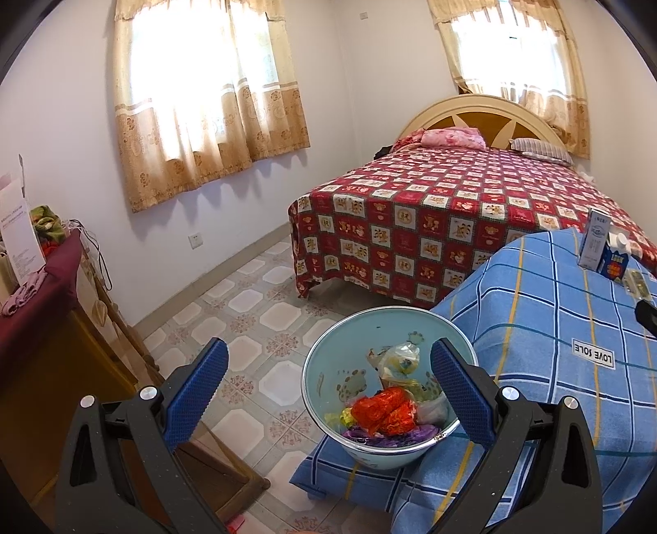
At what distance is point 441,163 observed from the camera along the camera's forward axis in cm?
132.2

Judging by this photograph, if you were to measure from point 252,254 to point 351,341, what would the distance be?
164.4cm

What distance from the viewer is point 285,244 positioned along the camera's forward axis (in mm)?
2002

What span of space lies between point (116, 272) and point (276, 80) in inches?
70.17

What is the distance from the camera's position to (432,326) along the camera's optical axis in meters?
0.343

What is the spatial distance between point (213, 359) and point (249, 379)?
100.8 cm

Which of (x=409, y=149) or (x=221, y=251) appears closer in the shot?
(x=221, y=251)

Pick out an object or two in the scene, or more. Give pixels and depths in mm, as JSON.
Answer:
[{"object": "bin", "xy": [325, 370], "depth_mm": 349}, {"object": "red wrapper", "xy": [386, 411], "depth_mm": 316}]

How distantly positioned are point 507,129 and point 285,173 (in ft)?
7.122

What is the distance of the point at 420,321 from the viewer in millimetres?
355

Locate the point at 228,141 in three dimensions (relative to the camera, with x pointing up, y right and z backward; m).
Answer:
(0.838, -0.657, -1.413)

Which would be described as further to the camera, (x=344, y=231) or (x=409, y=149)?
(x=409, y=149)

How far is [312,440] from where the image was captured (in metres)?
0.715

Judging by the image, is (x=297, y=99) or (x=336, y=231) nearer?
(x=336, y=231)

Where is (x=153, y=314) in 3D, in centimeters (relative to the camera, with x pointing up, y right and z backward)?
(-27.9, -109.3, -128.5)

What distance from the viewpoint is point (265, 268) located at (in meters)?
1.736

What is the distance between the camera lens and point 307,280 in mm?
1240

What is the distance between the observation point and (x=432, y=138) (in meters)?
1.849
